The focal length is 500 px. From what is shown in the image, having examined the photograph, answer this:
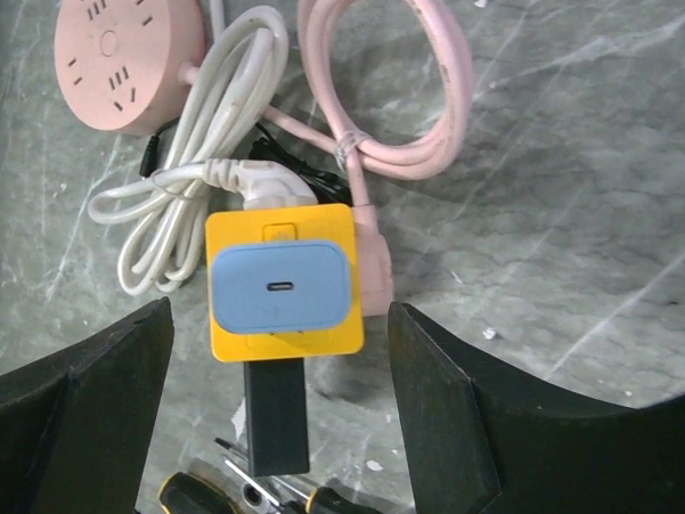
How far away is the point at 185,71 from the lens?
0.862ft

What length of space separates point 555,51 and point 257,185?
0.444ft

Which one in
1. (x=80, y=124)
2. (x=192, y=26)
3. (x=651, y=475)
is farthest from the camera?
(x=80, y=124)

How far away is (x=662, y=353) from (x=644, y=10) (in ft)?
0.428

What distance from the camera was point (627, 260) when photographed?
0.668 feet

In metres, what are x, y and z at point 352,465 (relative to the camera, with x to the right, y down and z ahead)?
(0.005, 0.112, 0.267)

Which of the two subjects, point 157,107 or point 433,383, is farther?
point 157,107

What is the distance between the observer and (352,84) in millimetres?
244

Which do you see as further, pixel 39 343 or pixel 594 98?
pixel 39 343

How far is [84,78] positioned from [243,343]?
0.681 feet

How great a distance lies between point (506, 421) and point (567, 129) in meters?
0.172

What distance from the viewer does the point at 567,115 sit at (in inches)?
8.14

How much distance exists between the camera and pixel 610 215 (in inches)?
8.05

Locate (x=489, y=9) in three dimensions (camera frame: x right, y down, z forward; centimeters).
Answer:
(6.2, -10.6, 21.4)

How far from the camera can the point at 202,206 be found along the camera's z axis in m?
0.267

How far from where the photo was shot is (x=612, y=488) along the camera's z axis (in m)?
0.052

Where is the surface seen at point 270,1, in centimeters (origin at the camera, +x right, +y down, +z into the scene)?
(-3.9, -13.6, 25.8)

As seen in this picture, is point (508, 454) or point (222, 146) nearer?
point (508, 454)

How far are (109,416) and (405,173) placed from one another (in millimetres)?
160

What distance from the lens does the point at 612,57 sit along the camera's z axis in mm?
198

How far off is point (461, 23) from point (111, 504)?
220 millimetres

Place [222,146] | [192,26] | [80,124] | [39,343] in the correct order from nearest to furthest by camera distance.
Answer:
[222,146] < [192,26] < [80,124] < [39,343]

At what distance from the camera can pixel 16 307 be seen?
0.391 meters
